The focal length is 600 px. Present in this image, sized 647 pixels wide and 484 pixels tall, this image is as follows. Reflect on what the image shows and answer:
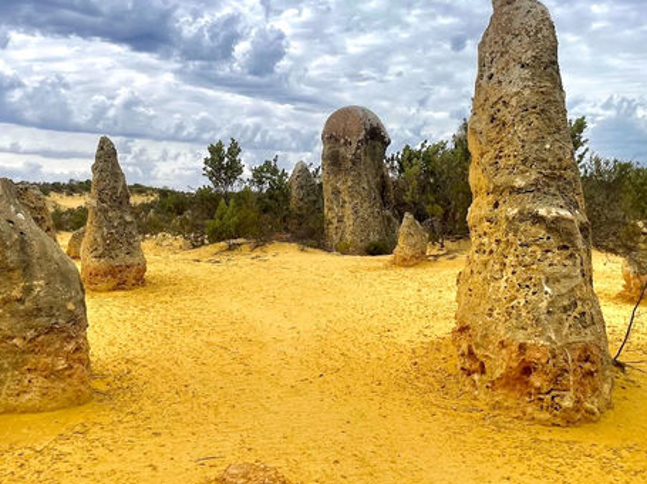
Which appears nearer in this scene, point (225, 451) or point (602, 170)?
point (225, 451)

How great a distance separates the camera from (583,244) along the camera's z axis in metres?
6.29

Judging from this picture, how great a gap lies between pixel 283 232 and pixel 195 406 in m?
15.4

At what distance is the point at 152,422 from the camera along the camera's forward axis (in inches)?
223

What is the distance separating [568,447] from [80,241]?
1317cm

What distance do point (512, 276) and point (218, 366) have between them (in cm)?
370

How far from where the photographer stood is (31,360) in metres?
5.74

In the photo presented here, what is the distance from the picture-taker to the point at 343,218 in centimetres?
1947

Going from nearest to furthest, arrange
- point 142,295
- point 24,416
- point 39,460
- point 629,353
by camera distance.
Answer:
1. point 39,460
2. point 24,416
3. point 629,353
4. point 142,295

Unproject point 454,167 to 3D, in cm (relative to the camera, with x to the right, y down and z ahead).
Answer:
(424, -244, 1960)

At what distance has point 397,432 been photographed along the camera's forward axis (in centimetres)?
566

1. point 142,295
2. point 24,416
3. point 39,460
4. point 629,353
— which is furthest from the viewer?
point 142,295

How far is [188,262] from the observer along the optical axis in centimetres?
1533

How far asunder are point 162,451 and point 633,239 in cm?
871

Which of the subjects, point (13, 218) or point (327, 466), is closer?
point (327, 466)

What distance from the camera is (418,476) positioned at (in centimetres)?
479

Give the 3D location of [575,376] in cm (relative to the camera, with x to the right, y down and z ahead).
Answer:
(231, 123, 572)

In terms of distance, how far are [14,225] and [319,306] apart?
5.84 metres

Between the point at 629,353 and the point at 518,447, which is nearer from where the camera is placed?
the point at 518,447

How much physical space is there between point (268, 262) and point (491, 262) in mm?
9134

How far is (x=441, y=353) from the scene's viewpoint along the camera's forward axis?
792 cm

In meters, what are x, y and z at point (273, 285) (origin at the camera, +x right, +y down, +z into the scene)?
(-1.03, 0.88, 12.35)

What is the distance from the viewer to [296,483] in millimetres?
4493
